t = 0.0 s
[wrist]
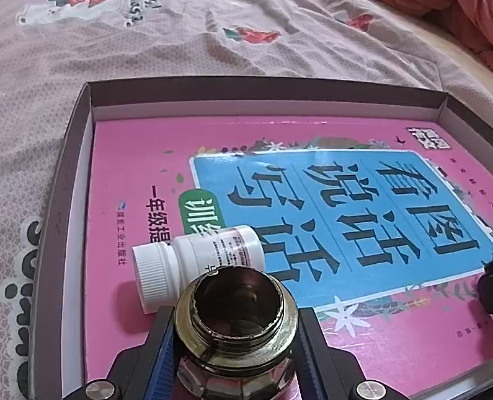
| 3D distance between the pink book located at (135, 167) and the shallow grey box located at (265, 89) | 114 mm. |
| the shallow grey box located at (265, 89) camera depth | 268 mm. |
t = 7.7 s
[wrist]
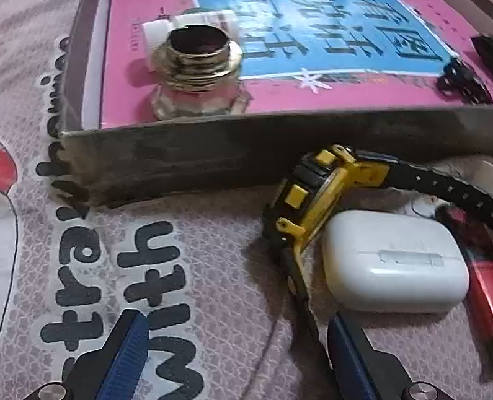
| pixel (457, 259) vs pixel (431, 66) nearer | Pixel (457, 259). |
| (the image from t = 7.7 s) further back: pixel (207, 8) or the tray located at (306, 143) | Pixel (207, 8). |
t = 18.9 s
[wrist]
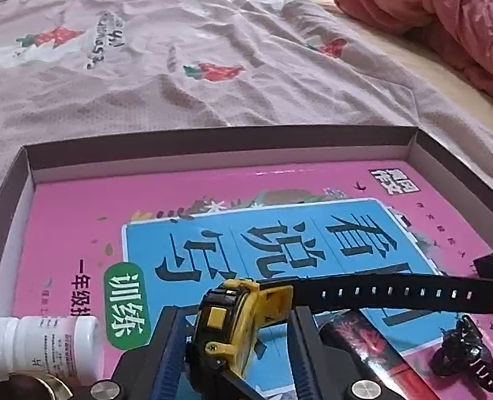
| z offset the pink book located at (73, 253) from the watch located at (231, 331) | 71 mm. |
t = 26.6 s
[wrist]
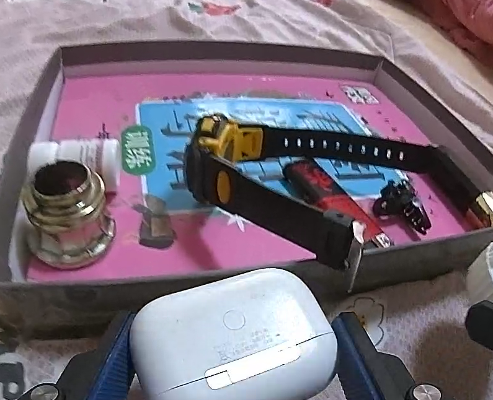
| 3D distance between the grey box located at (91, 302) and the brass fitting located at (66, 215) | 41 mm. |
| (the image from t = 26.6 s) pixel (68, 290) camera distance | 118 mm. |
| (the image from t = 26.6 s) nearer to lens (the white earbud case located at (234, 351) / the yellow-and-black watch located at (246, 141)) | The white earbud case. |
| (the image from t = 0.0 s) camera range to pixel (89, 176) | 200 mm. |
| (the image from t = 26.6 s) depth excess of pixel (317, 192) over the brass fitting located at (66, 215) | 58 mm. |
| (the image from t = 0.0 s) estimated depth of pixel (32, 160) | 203 mm. |
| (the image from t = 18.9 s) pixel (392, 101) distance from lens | 440 mm. |
